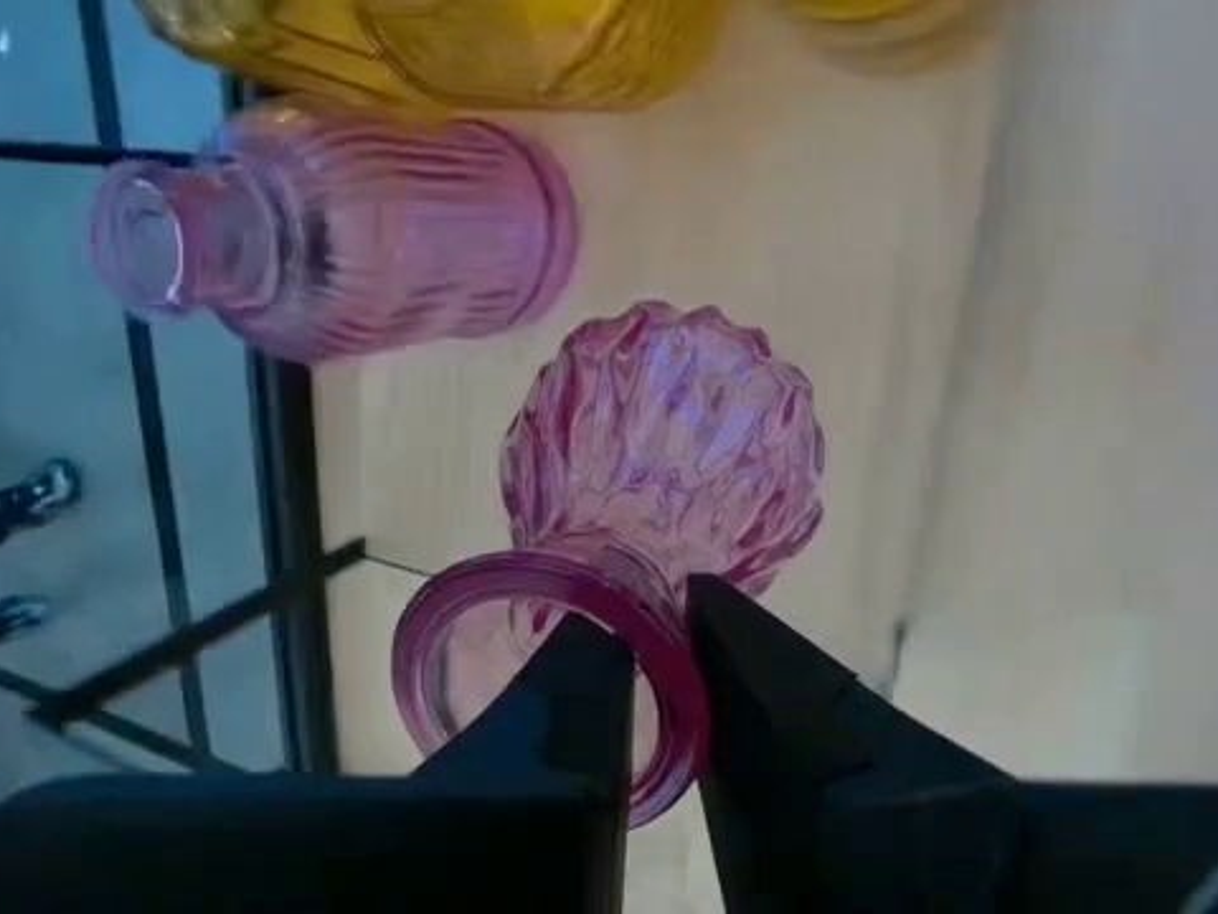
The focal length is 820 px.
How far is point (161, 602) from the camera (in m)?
1.944
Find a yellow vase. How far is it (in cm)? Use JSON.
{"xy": [379, 52], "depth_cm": 17.8}
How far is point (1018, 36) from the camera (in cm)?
22.8
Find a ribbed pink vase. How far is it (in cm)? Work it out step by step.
Position in the image: (369, 232)
Edges: (321, 358), (345, 111)
Size in pixels = sqrt((345 - 321)**2 + (358 - 111)**2) = 248 px
Real size ~ 5.7 cm
Distance = focal length * real size / size in pixels = 820 * 5.7 / 248 = 18.8 cm
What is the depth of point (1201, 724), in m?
0.254
